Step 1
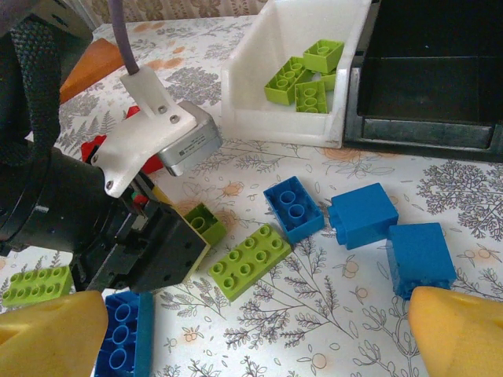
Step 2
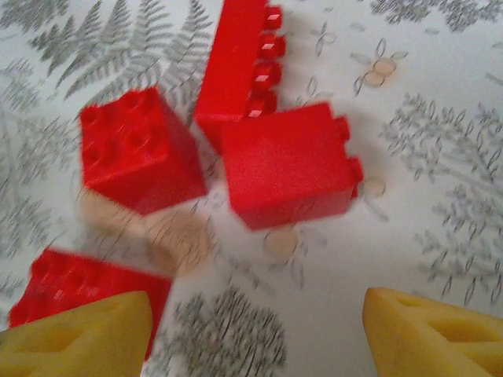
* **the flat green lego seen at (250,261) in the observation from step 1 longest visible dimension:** 62mm
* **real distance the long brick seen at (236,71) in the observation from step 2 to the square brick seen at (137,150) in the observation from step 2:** 47mm
